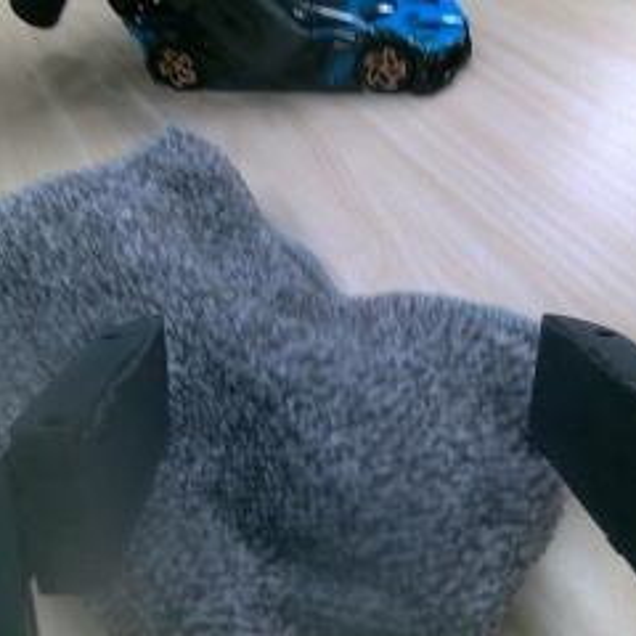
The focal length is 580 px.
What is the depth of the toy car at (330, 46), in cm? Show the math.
True span: about 13.8 cm
Edge pixels: (141, 46), (470, 46)
Apparent span = 470 - 141 = 329 px
Distance = focal length * true span / apparent span = 580 * 13.8 / 329 = 24.3 cm
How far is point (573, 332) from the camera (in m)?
0.09
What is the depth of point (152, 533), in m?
0.09
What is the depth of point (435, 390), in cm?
10.7
